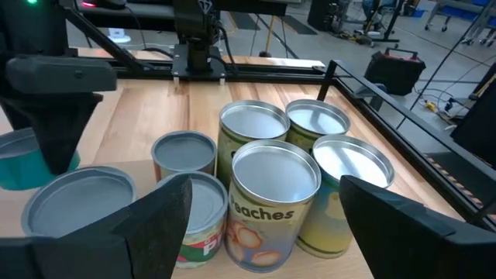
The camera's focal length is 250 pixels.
Measured from the camera, the printed label seen at [262, 229] is 18.4 cm away.
Along the tool axis, the can seen at [276, 171] sits beyond the tool tip by 7.5 cm.
Relative to the end effector, the can seen at [276, 171] falls on the right.
